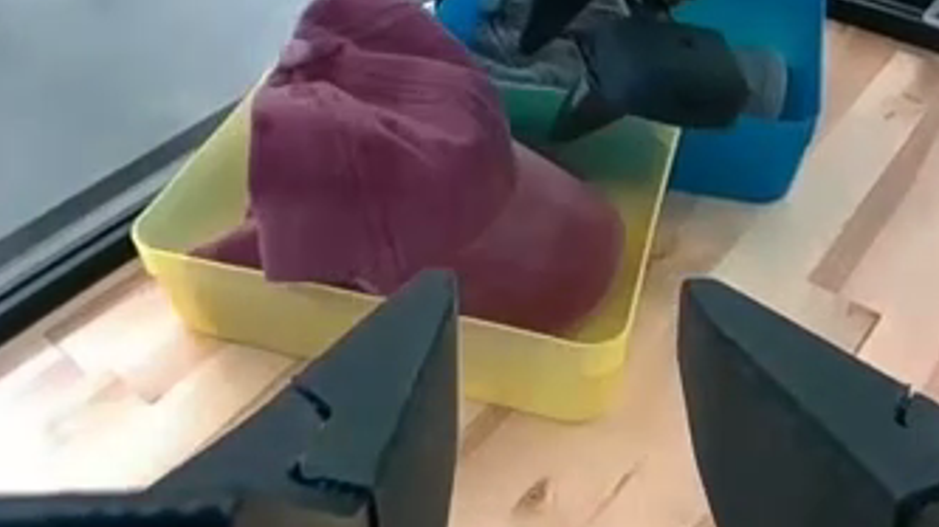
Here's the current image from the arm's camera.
- left or right of the jaws: the hat
Answer in JSON.
- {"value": "left"}
- What is the remaining forward travel for the fingers to reach the hat in cm? Answer in JSON.
- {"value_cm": 29.2}
